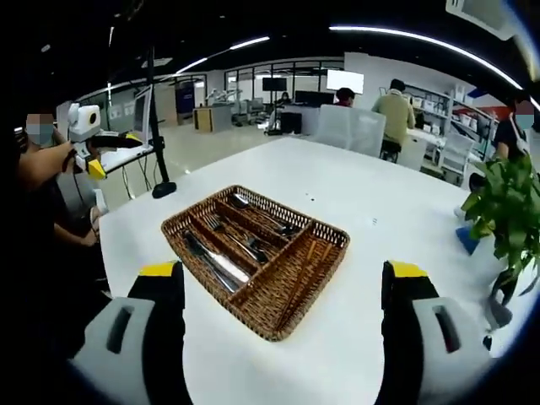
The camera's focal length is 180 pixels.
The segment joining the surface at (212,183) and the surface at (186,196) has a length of 11 cm.
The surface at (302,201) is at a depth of 54 cm.
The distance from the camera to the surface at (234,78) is 571 cm.
